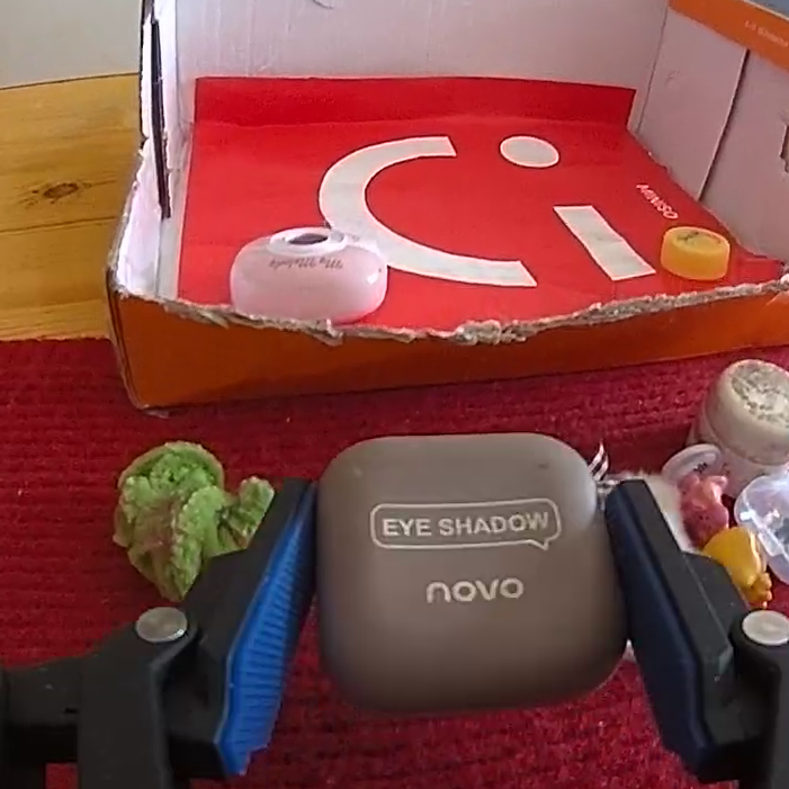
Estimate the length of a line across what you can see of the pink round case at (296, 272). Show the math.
Actual span ≈ 5.0 cm
Opposite edges: (232, 266), (388, 282)
Span in pixels = √((388 - 232)² + (282 - 266)²) = 157 px
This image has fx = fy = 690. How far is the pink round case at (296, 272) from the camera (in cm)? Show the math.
Depth = focal length · actual span / span in pixels = 690 · 5.0 / 157 = 22.0 cm
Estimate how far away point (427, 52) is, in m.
0.355
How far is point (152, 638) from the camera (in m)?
0.072
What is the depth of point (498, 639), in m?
0.091
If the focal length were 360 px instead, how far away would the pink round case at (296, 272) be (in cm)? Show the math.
Depth = focal length · actual span / span in pixels = 360 · 5.0 / 157 = 11.5 cm
